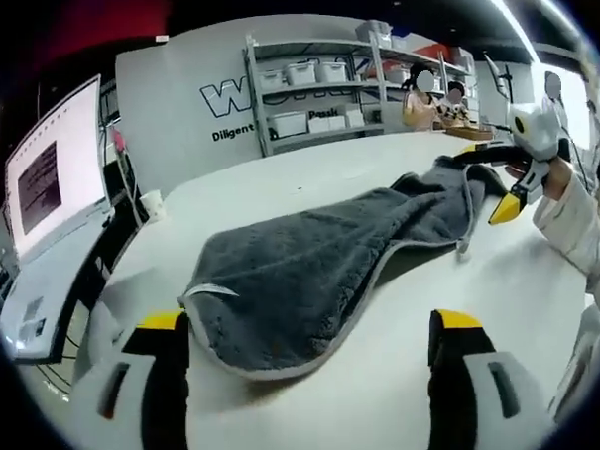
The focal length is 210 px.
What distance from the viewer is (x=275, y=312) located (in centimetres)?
18.0

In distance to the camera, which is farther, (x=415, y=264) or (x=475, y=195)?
(x=475, y=195)

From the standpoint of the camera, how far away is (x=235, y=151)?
2454mm

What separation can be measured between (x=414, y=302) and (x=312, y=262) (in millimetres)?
115

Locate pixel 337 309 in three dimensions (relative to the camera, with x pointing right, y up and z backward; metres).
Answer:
(0.033, -0.075, -0.173)

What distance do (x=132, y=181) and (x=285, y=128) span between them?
1.938 m

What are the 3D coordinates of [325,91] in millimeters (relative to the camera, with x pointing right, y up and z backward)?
(341, 1840, -2463)

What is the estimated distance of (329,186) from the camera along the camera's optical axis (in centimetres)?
48.6

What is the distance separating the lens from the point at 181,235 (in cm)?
40.8

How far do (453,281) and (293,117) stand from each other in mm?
2358

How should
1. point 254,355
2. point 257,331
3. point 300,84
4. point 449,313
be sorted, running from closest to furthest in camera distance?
point 449,313
point 254,355
point 257,331
point 300,84

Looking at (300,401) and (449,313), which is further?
(300,401)

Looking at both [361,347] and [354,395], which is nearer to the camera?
[354,395]

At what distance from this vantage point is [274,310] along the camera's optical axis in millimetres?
181

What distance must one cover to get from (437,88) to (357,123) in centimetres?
172.2

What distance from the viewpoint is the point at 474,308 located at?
0.467 ft

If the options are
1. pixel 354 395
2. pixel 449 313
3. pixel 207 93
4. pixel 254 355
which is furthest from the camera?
pixel 207 93

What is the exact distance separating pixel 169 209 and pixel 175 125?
6.986 ft

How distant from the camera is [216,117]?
2.201 m

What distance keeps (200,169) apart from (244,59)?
153.0cm

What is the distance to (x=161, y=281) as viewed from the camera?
0.905 feet

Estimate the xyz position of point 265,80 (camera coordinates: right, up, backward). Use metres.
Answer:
(-0.382, 1.522, -1.821)

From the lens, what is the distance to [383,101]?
2.053 m
